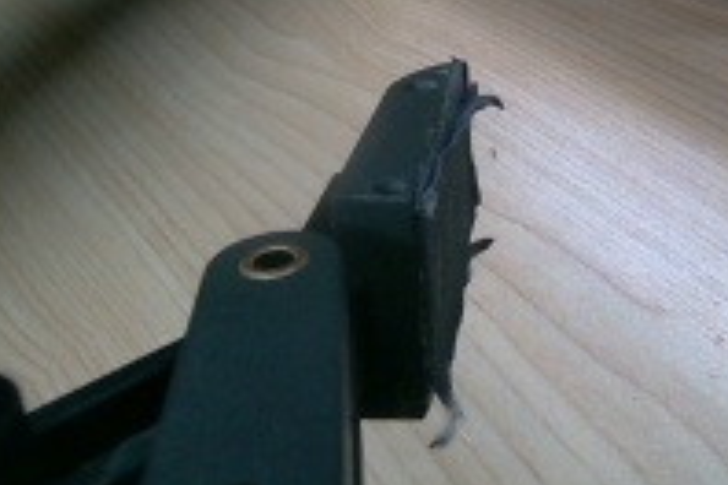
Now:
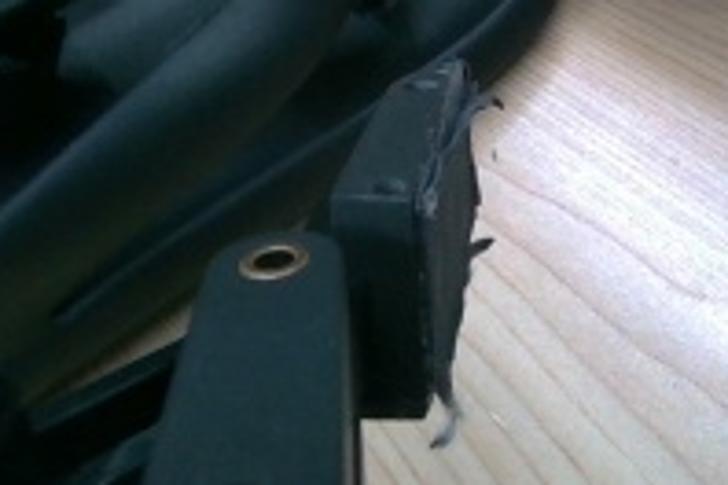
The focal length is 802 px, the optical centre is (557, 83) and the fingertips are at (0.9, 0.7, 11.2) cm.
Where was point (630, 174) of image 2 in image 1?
[593, 194]
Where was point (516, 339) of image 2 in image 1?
[481, 357]
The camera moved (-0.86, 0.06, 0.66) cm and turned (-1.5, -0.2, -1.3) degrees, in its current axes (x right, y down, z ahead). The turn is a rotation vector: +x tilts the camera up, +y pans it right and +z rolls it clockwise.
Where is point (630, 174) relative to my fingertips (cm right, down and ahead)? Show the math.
Match in image 1: (593, 194)
Lens distortion: small
Corrected for the turn = (593, 194) rotated by (1.5, 0.2, 1.3) degrees = (593, 174)
Parallax in x = 593 − 630 = -37 px
Pixels from centre = 593 − 557 = 36 px
Depth = (focal length × move right − pixels from centre × move ahead) ÷ parallax = (802 × (-0.86) − 36 × 0.66) ÷ (-37) = (-689.72 − 23.76) ÷ (-37) = -713.48 ÷ (-37) = 19.3 cm
Right of the camera = (x − centre x) × depth ÷ focal length = (630 − 557) × 19.3 ÷ 802 = 1.8 cm
Down from the camera = (y − centre y) × depth ÷ focal length = (174 − 83) × 19.3 ÷ 802 = 2.2 cm
From the fingertips = (right, down, depth) − fingertips = (1.8, 2.2, 19.3) − (0.9, 0.7, 11.2) = (0.9, 1.5, 8.1) cm
Between the fingers? no
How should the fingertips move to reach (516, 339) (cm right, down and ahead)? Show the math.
Match in image 1: (481, 357)
Lens distortion: small
Corrected for the turn = (481, 357) rotated by (1.5, 0.2, 1.3) degrees = (479, 332)
Parallax in x = 479 − 516 = -37 px
Pixels from centre = 479 − 557 = -78 px
Depth = (focal length × move right − pixels from centre × move ahead) ÷ parallax = (802 × (-0.86) − (-78) × 0.66) ÷ (-37) = (-689.72 − (-51.48)) ÷ (-37) = -638.24 ÷ (-37) = 17.2 cm
Right of the camera = (x − centre x) × depth ÷ focal length = (516 − 557) × 17.2 ÷ 802 = -0.9 cm
Down from the camera = (y − centre y) × depth ÷ focal length = (339 − 83) × 17.2 ÷ 802 = 5.5 cm
From the fingertips = (right, down, depth) − fingertips = (-0.9, 5.5, 17.2) − (0.9, 0.7, 11.2) = (-1.8, 4.8, 6.0) cm
Between the fingers? no
